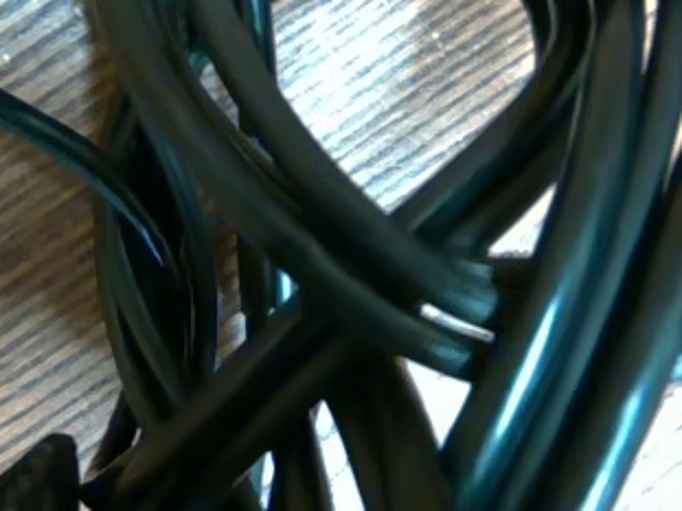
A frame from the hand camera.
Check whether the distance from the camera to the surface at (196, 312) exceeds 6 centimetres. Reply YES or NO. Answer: YES
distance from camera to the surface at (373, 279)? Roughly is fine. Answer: 7 centimetres
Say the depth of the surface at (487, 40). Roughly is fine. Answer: 13 centimetres
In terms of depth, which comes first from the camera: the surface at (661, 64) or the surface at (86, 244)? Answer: the surface at (661, 64)
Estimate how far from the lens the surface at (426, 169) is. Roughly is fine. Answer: 13 centimetres
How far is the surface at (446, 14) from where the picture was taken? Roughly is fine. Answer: 13 centimetres
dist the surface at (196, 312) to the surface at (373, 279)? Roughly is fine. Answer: 5 centimetres
